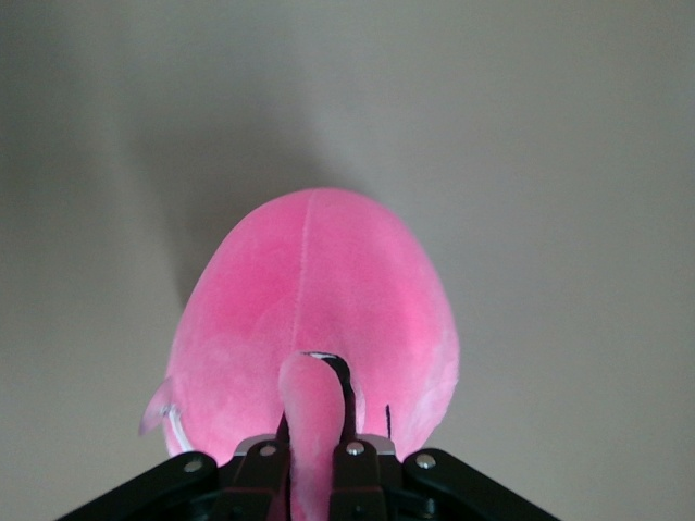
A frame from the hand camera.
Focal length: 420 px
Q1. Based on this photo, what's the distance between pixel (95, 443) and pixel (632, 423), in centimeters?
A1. 45.5 centimeters.

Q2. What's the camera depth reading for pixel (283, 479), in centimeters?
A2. 10.5 centimeters.

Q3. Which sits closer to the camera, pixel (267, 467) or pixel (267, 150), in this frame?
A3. Pixel (267, 467).

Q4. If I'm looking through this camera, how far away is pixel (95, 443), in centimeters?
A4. 32.8 centimeters.

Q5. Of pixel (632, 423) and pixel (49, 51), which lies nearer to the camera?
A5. Pixel (49, 51).

